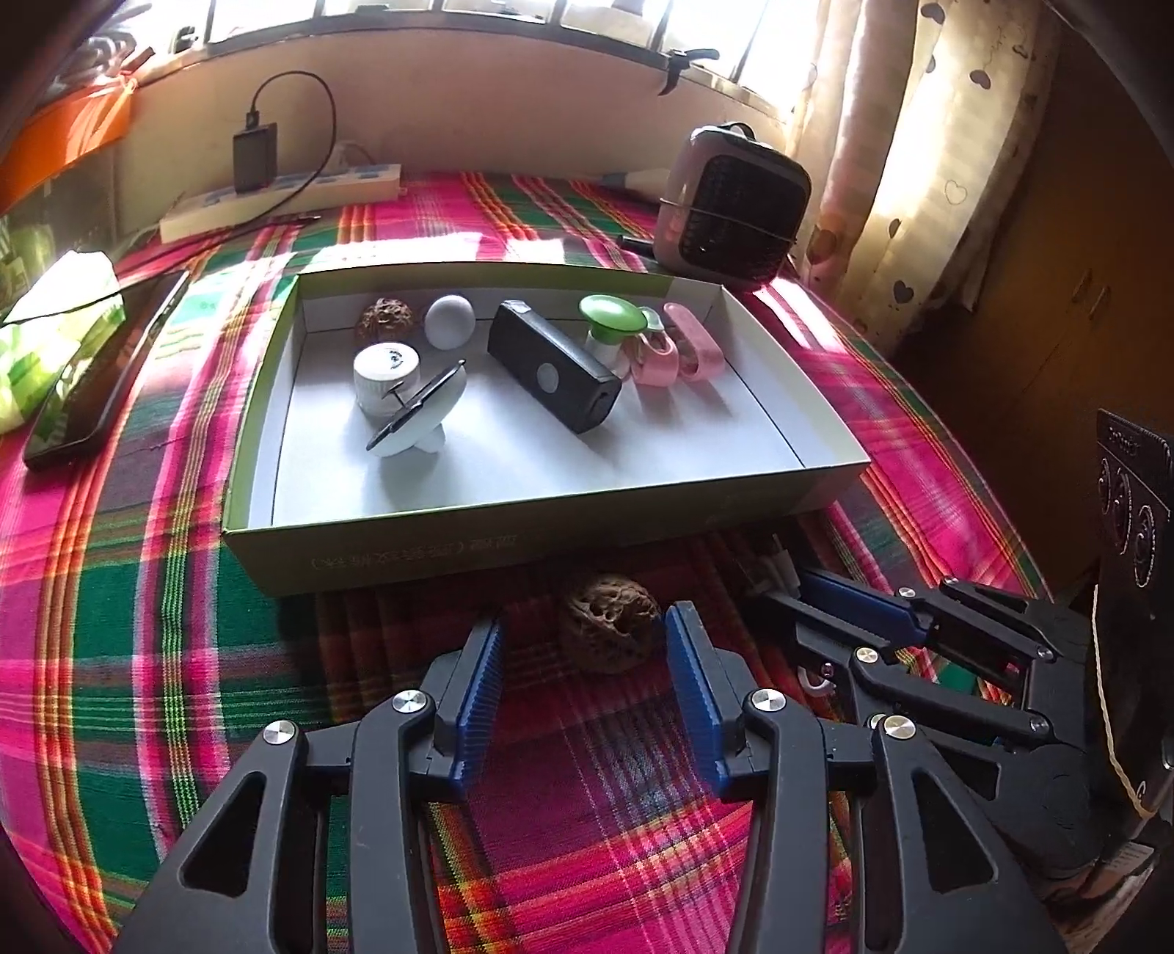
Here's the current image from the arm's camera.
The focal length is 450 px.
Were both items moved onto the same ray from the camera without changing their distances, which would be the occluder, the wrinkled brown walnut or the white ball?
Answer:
the wrinkled brown walnut
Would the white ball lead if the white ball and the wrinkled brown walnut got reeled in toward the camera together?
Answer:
no
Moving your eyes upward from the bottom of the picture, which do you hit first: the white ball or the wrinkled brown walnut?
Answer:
the wrinkled brown walnut
